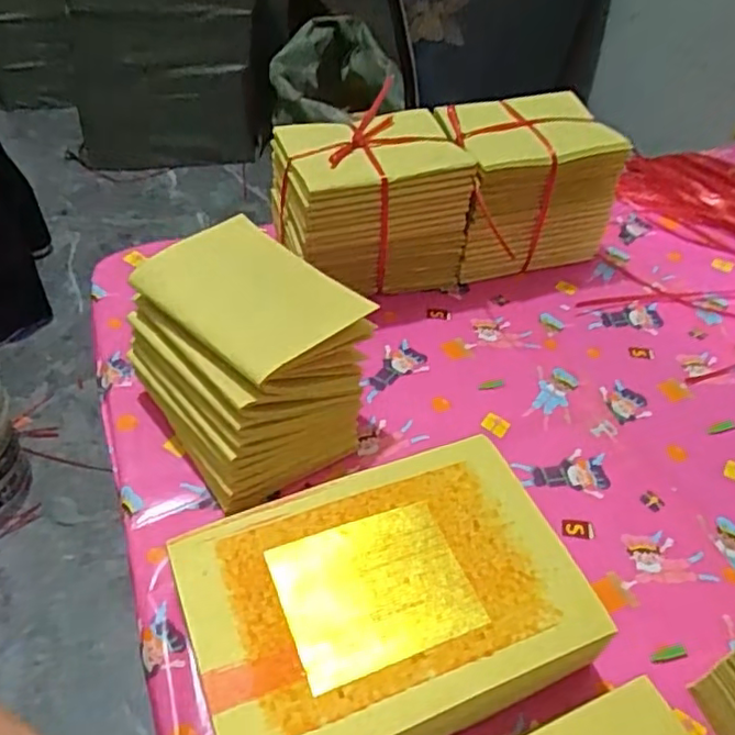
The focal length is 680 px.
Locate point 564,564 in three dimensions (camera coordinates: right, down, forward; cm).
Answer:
(12.0, 12.0, 41.2)

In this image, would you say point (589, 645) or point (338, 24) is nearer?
point (589, 645)

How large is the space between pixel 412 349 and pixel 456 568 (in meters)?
0.249

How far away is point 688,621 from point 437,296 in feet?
1.173

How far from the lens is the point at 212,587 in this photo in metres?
0.393

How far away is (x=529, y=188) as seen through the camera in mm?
630

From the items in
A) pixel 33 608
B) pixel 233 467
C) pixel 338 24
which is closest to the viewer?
pixel 233 467

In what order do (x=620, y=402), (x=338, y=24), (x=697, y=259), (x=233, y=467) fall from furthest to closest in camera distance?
(x=338, y=24) → (x=697, y=259) → (x=620, y=402) → (x=233, y=467)

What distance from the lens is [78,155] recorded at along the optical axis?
212.3 centimetres

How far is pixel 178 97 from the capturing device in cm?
202.9

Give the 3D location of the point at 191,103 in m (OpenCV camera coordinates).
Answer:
(-0.535, -0.803, 2.075)

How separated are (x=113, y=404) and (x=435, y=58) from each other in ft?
3.068

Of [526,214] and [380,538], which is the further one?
[526,214]

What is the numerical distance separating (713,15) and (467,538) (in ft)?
6.076

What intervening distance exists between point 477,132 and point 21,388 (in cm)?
128.7

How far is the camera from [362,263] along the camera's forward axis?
2.058 ft

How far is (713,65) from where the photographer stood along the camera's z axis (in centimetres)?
184.5

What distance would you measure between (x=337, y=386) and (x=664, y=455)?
280mm

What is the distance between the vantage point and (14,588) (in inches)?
47.87

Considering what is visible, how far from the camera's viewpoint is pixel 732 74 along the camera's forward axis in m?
1.861

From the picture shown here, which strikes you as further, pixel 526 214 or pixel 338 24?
pixel 338 24

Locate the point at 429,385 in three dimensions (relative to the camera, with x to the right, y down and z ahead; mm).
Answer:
(54, 15, 591)

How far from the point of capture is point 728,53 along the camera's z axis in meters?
1.799
